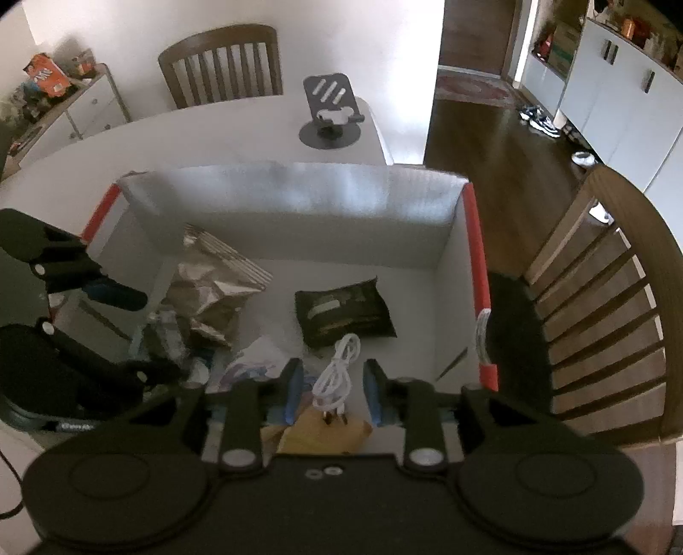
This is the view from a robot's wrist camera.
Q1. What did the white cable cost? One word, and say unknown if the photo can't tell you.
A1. Unknown

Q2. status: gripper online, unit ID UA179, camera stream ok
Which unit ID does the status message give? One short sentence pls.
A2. The unit ID is UA179.

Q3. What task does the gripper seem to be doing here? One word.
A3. Picking

Q4. Pick the nearer of the grey phone stand near (330, 115) and the surface at (331, 229). Reply in plain English.
A4. Of the grey phone stand near (330, 115) and the surface at (331, 229), the camera is closer to the surface at (331, 229).

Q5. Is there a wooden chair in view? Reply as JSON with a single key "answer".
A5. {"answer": "yes"}

